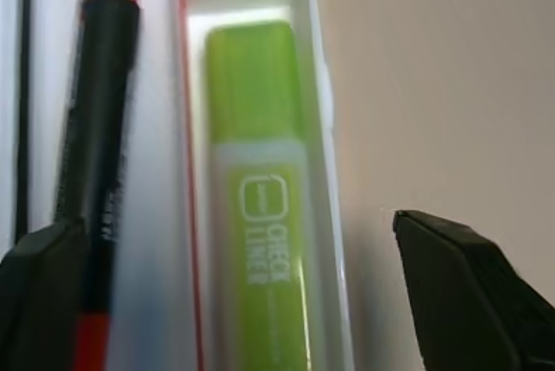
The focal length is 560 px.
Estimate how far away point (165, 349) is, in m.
0.144
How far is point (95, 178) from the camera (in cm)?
13.9
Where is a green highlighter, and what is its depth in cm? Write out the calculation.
Pixel: (266, 285)
Edges: (214, 238), (312, 231)
Size in pixels = √((312 - 214)² + (238 - 231)²) = 98 px
Actual size ≈ 2.4 cm
Distance from the camera = focal length · actual size / size in pixels = 560 · 2.4 / 98 = 13.7 cm
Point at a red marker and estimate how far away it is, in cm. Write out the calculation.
Pixel: (89, 196)
Edges: (57, 209), (118, 215)
Size in pixels = √((118 - 57)² + (215 - 209)²) = 61 px
Actual size ≈ 1.5 cm
Distance from the camera = focal length · actual size / size in pixels = 560 · 1.5 / 61 = 13.8 cm
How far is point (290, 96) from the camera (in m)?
0.142
